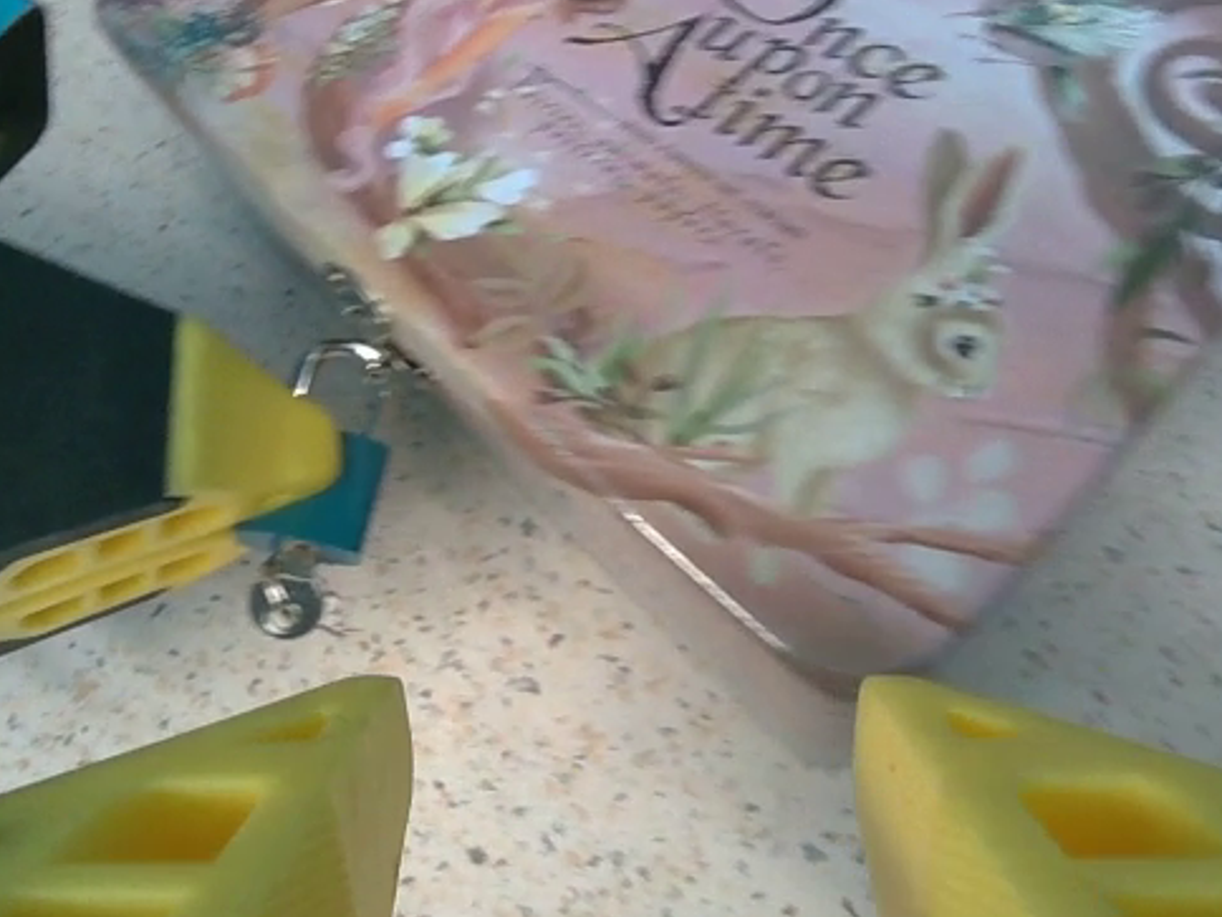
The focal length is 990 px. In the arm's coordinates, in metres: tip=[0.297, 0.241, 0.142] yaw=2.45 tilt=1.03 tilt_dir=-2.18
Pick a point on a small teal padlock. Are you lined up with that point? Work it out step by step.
Small teal padlock: at (354, 481)
Going straight down, the gripper lands at: (712, 866)
Gap right in the picture ≈ -0.065 m
Gap up in the picture ≈ 0.066 m
Picture right, in the arm's axes = (cos(yaw), sin(yaw)) = (cos(2.45), sin(2.45)) = (-0.770, 0.638)
Picture up, in the arm's axes = (-sin(yaw), cos(yaw)) = (-0.638, -0.770)
Move = gap right · picture right + gap up · picture up = -0.065 · (-0.770, 0.638) + 0.066 · (-0.638, -0.770) = (0.008, -0.092) m
Target = tip + move = (0.297, 0.241) + (0.008, -0.092) = (0.305, 0.149) m
Length of the move = √(0.008² + (-0.092)²) = 0.092 m
Lined up (within 0.02 m)? 0.092 ≥ 0.02, so no
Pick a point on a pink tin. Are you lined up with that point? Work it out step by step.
Pink tin: at (816, 173)
Going straight down, the gripper lands at: (712, 866)
Gap right in the picture ≈ 0.031 m
Gap up in the picture ≈ 0.106 m
Picture right, in the arm's axes = (cos(yaw), sin(yaw)) = (cos(2.45), sin(2.45)) = (-0.770, 0.638)
Picture up, in the arm's axes = (-sin(yaw), cos(yaw)) = (-0.638, -0.770)
Move = gap right · picture right + gap up · picture up = 0.031 · (-0.770, 0.638) + 0.106 · (-0.638, -0.770) = (-0.091, -0.062) m
Target = tip + move = (0.297, 0.241) + (-0.091, -0.062) = (0.206, 0.179) m
Length of the move = √((-0.091)² + (-0.062)²) = 0.110 m
Lined up (within 0.02 m)? 0.110 ≥ 0.02, so no
